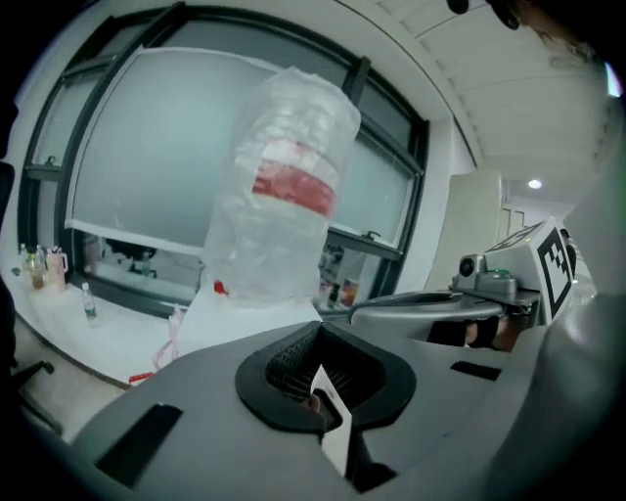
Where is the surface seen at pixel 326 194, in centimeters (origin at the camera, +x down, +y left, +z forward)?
(-10.2, -1.8, 26.6)

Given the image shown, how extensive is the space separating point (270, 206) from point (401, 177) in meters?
1.326

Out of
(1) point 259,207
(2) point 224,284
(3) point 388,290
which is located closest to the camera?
(1) point 259,207

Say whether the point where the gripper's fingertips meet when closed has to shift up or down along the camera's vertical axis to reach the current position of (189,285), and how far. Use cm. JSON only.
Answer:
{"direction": "down", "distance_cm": 16.9}

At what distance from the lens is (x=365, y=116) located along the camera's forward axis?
2.484 feet

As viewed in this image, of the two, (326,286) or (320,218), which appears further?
(326,286)

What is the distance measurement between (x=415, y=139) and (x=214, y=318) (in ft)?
6.506

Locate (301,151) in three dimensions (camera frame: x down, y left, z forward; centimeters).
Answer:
(-15.9, 2.4, 21.4)

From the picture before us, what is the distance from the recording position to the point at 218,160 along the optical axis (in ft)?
1.981

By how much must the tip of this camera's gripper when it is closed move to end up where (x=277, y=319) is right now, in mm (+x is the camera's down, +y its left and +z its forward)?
(90, 87, 166)

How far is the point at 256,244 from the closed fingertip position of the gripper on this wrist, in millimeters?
166

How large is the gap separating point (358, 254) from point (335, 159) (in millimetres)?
1189

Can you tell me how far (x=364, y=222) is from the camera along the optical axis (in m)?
1.045

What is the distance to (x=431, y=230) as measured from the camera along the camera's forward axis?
1017 mm

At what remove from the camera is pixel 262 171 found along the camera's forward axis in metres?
0.206

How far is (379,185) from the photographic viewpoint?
1027mm

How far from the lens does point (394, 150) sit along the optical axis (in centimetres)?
92.4

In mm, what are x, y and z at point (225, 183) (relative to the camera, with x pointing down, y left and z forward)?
(-106, 147, 206)

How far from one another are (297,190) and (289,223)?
5.6 centimetres

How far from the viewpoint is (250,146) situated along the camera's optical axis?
0.652 feet

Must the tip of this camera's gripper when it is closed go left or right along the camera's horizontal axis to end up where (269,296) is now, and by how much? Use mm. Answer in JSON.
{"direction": "left", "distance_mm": 102}

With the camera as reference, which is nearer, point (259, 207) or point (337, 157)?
point (259, 207)

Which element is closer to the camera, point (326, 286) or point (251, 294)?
point (251, 294)

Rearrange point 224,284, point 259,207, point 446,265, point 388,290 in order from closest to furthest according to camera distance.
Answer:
point 259,207 < point 224,284 < point 446,265 < point 388,290

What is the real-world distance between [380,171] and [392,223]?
1.457 ft

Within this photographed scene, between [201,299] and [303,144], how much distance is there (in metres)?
0.359

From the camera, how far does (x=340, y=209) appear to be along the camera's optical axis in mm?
943
